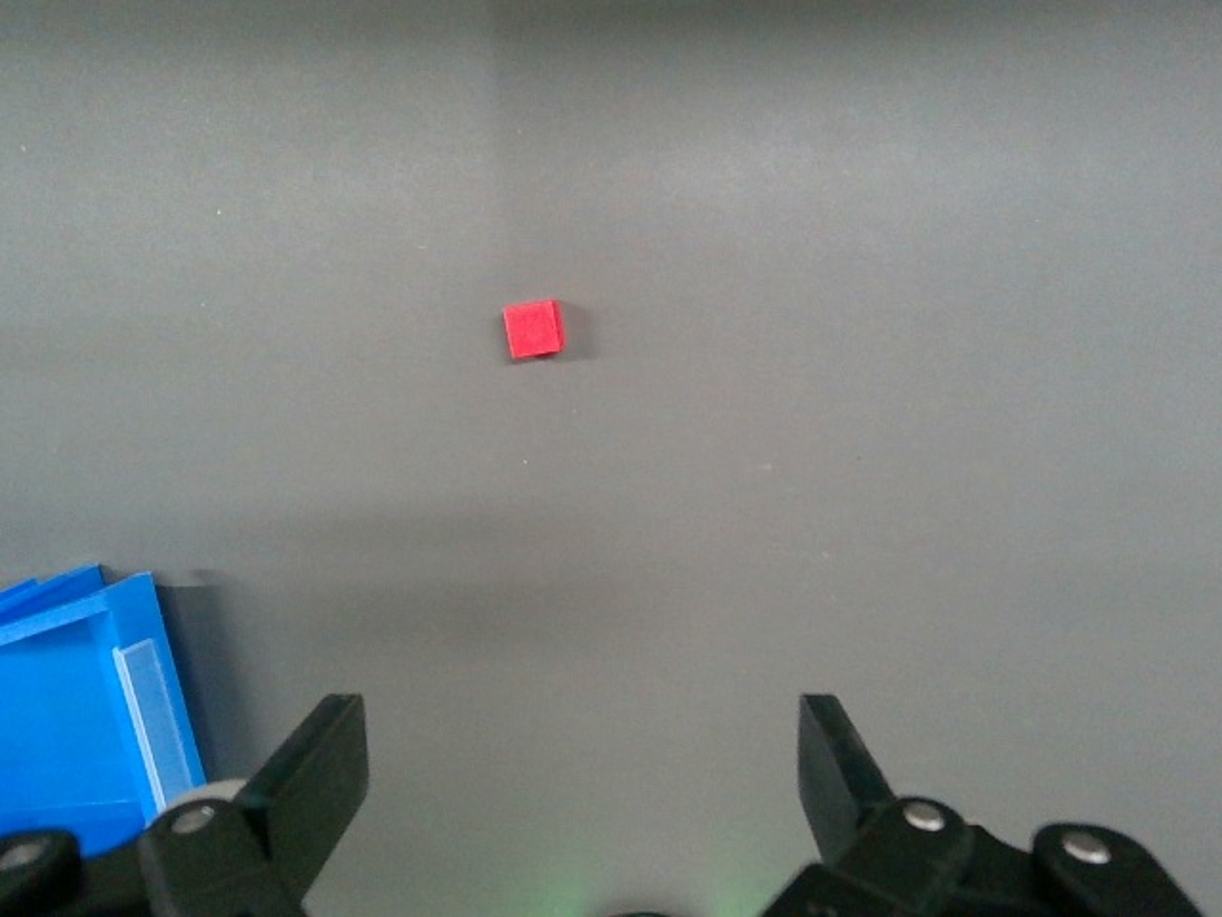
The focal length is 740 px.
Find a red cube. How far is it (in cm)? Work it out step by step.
Location: (531, 323)
Opposite edges: (531, 302), (539, 357)
Size in the image = √((539 − 531)² + (357 − 302)²) = 56 px
Real size ≈ 3.9 cm
Depth = focal length × real size / size in the image = 740 × 3.9 / 56 = 51.5 cm
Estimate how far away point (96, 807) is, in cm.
66.6
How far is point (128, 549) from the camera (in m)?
0.61
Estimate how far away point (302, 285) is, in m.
0.56
